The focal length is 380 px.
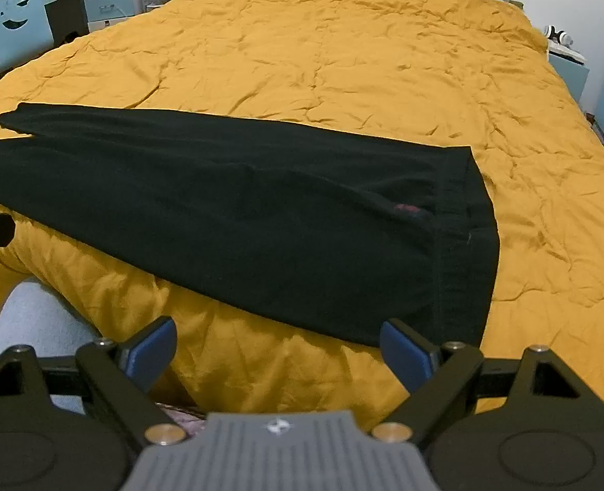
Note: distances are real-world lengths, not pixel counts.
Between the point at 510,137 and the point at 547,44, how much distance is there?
1.08 m

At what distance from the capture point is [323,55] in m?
0.87

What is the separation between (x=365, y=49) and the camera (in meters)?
0.92

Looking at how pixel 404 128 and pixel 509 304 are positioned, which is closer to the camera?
pixel 509 304

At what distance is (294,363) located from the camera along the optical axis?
0.33 metres

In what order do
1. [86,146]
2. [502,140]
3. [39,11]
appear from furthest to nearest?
[39,11]
[502,140]
[86,146]

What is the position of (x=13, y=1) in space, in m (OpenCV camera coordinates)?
(-1.536, -1.305, 1.312)

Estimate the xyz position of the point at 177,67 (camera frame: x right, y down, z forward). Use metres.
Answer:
(-0.294, -0.425, 0.818)

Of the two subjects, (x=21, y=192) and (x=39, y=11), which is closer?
(x=21, y=192)

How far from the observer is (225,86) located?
28.62 inches

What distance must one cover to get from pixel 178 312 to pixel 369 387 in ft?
0.62

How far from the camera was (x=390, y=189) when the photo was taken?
1.530 ft

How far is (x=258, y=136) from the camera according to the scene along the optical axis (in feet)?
1.89

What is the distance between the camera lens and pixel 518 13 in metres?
1.38

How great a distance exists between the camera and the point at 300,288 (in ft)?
1.14

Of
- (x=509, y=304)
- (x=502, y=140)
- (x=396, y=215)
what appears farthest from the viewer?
(x=502, y=140)

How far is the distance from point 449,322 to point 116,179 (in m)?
0.42

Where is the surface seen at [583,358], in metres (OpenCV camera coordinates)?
(0.299, 0.122, 0.315)

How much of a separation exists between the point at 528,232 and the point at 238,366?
1.183 ft

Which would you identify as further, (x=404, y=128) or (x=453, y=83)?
(x=453, y=83)

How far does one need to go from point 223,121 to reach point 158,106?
16.5 cm

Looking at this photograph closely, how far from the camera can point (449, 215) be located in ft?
1.40

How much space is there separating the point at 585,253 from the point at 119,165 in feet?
2.04
